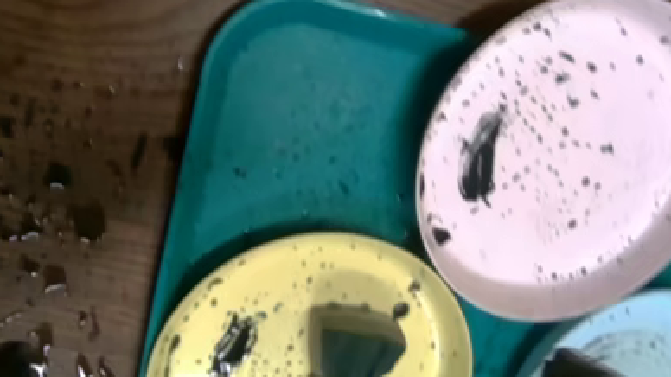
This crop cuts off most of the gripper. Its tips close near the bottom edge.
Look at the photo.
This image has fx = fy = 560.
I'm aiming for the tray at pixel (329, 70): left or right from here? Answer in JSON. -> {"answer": "right"}
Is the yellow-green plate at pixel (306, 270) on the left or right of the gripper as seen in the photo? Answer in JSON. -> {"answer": "right"}
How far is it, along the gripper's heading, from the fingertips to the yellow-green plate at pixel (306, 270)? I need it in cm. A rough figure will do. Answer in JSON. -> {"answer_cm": 19}
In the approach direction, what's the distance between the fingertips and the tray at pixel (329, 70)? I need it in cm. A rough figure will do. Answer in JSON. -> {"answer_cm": 22}
